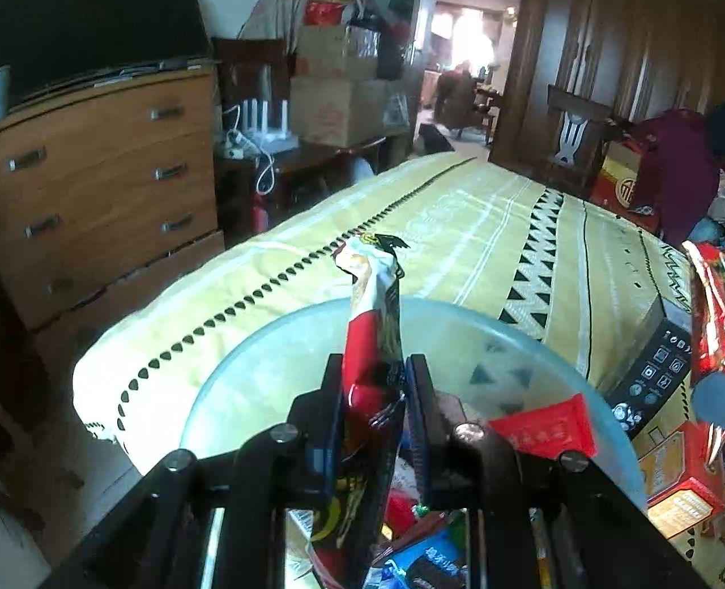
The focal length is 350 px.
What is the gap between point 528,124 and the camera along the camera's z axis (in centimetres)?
173.7

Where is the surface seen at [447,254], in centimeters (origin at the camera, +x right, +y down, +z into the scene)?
(15.9, -7.6, 63.7)

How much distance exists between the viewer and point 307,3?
127.5cm

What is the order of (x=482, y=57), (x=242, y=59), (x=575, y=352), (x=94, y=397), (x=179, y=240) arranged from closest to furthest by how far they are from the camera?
1. (x=94, y=397)
2. (x=575, y=352)
3. (x=179, y=240)
4. (x=242, y=59)
5. (x=482, y=57)

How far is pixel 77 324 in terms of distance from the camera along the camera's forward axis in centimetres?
75.6

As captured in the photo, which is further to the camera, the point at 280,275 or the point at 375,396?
the point at 280,275

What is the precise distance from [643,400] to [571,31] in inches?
82.46

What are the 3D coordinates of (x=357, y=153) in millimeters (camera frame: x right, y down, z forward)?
(-28, -670, 1558)

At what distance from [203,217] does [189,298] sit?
0.744 meters

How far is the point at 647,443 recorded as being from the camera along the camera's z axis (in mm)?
344

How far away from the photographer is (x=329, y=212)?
0.688m

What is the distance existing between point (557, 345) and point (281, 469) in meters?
0.530

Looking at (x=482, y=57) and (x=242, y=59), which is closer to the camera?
(x=242, y=59)

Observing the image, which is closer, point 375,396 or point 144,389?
point 375,396

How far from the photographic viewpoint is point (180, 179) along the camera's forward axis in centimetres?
92.3

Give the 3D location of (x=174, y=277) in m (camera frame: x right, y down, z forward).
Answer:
(-0.632, -0.052, 1.045)

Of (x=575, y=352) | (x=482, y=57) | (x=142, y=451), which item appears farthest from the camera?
(x=482, y=57)

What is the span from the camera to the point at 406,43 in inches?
68.94

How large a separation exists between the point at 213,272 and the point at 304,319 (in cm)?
28.0

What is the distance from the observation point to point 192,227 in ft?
3.426

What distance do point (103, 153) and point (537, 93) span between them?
6.985 feet

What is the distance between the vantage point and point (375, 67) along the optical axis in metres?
1.565

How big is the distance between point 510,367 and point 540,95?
2.008 meters
